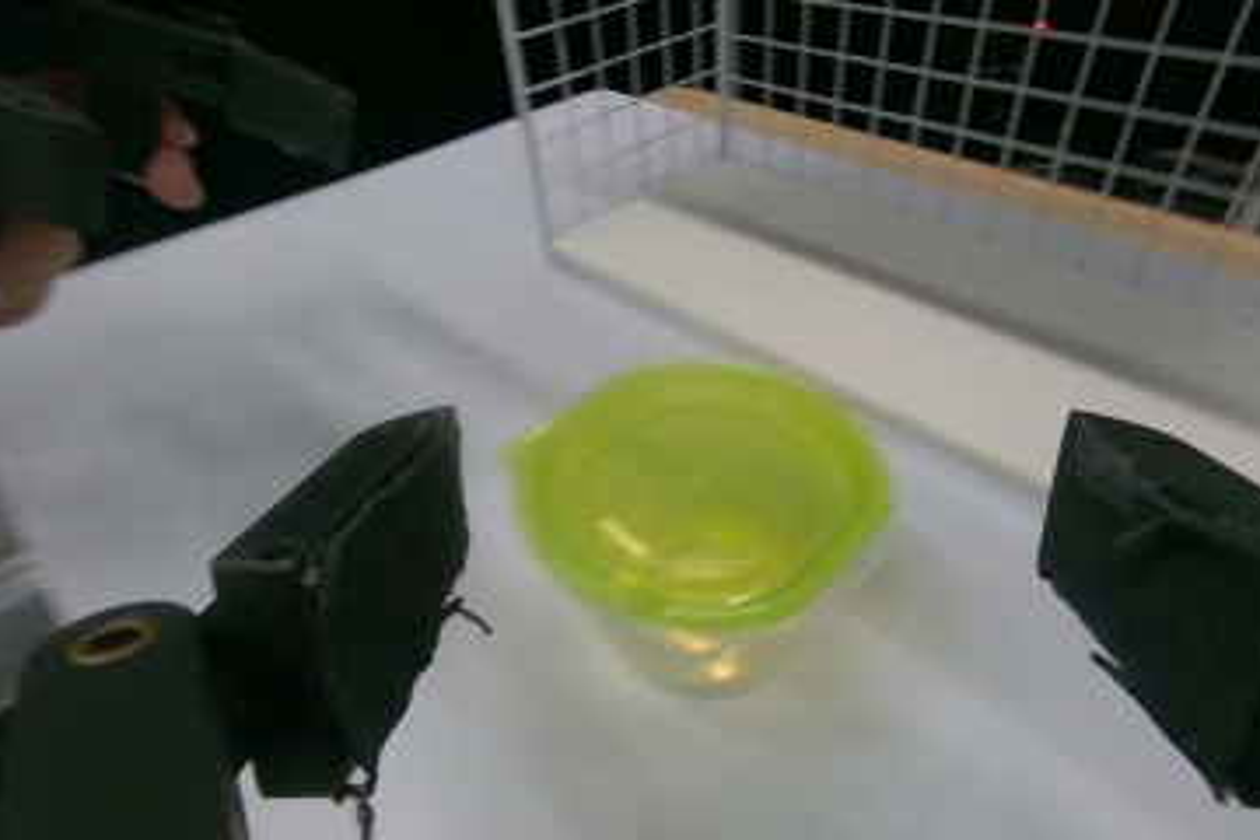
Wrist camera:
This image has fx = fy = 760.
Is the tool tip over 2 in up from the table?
Yes.
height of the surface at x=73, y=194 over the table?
6.0 in.
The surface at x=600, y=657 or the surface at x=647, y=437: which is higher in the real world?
The surface at x=647, y=437.
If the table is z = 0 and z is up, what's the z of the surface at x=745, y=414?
2.3 in.
